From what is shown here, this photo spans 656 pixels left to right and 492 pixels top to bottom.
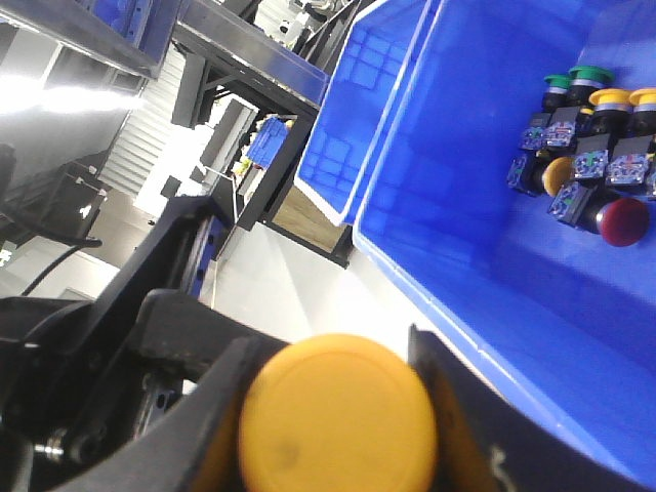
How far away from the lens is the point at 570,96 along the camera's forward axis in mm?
474

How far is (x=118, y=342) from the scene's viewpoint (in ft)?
0.525

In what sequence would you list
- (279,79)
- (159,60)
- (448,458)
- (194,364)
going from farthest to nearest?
1. (279,79)
2. (159,60)
3. (194,364)
4. (448,458)

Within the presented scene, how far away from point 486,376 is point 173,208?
0.173 m

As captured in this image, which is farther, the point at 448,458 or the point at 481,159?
the point at 481,159

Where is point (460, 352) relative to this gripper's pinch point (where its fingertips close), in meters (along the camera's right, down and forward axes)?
(0.079, 0.039, 0.188)

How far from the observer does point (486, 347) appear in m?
0.261

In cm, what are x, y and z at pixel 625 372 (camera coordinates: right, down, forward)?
(19.8, 9.1, 33.5)

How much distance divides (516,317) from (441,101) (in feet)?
0.768

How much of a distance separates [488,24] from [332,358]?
1.618ft

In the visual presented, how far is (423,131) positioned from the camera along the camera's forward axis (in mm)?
513

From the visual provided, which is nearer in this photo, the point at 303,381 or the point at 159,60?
the point at 303,381

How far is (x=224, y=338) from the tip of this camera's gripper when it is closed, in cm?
4.8

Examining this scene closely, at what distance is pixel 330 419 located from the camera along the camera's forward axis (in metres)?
0.089

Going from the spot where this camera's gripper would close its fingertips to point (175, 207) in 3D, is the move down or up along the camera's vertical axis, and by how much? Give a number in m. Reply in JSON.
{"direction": "up", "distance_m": 0.042}

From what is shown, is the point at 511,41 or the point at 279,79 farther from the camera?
the point at 279,79

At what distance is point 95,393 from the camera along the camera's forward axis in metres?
0.150

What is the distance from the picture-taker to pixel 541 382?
23.2 cm

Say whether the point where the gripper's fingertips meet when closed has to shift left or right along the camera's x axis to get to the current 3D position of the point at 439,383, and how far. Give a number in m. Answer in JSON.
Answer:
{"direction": "right", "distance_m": 0.017}

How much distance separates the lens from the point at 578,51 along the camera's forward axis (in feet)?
1.719

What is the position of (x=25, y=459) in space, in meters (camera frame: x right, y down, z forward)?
(-0.079, 0.059, 0.134)

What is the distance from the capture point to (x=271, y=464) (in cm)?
8.5

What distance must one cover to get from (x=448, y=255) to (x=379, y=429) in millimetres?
472

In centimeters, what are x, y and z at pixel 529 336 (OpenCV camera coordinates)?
(13.4, 6.7, 33.3)

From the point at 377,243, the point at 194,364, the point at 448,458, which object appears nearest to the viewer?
the point at 448,458

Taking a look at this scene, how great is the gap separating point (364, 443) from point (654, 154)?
37.5 centimetres
